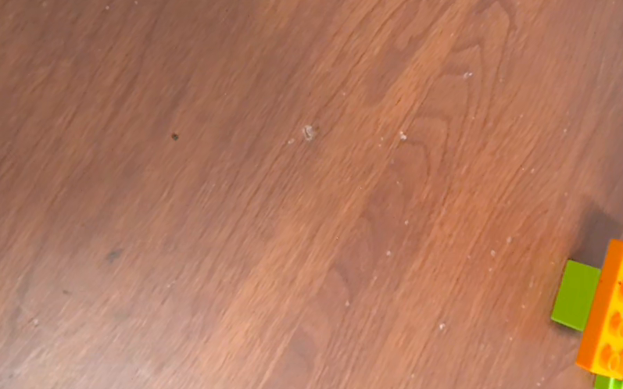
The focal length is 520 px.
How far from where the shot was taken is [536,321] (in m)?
0.28

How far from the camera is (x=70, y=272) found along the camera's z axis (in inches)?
6.54

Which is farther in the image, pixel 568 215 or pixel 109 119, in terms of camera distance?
pixel 568 215

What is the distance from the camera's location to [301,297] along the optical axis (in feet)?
0.68

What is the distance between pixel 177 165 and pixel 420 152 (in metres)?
0.10

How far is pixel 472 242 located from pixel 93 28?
0.18 m

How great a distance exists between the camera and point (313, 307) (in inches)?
8.36

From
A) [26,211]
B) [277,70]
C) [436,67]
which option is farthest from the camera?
[436,67]

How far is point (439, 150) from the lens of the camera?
23.2 centimetres

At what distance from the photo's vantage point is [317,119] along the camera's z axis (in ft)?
0.66

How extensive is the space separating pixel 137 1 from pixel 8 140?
0.05 meters

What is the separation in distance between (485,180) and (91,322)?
17.6cm

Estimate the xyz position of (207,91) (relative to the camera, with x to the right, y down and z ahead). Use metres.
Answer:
(-0.035, -0.033, 0.178)

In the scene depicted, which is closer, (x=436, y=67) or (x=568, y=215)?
(x=436, y=67)

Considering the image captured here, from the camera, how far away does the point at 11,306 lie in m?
0.16

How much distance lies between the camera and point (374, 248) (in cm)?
22.2

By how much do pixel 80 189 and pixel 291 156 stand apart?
73 millimetres

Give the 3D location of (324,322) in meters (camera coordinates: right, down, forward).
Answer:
(0.005, 0.048, 0.216)

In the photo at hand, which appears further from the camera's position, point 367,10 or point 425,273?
point 425,273

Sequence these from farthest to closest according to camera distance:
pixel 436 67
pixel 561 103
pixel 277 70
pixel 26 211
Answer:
pixel 561 103 > pixel 436 67 > pixel 277 70 > pixel 26 211

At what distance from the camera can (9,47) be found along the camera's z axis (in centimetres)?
14.8

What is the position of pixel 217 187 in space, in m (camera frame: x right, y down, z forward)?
(-0.033, -0.003, 0.185)

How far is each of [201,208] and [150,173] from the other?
2.1cm
